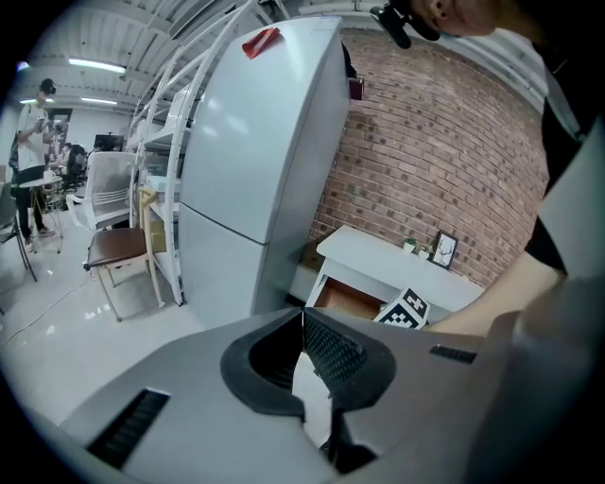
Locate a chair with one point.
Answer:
(118, 246)

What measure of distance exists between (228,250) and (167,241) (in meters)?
0.465

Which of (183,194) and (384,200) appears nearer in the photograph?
(183,194)

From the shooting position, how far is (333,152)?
700 millimetres

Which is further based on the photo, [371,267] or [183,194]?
[183,194]

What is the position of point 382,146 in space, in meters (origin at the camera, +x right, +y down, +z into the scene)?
(0.486, -0.562, 0.696)

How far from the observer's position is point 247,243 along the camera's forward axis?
1.357 ft

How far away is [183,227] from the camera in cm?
54.6

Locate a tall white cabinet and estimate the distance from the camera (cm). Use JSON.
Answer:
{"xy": [256, 161], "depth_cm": 34.7}

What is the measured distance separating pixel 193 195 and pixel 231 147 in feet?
0.846

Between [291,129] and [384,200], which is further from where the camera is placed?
[384,200]

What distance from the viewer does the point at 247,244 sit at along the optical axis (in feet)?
1.360

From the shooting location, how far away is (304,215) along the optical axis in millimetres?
672

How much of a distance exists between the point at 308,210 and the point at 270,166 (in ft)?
1.246

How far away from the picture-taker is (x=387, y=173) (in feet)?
2.381

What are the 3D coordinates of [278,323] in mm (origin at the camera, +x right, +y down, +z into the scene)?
(-14, 52, 82)

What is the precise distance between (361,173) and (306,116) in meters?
0.584

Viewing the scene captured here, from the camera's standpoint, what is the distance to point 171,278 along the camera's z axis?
0.672 meters

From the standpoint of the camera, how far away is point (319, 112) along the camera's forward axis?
0.374 m
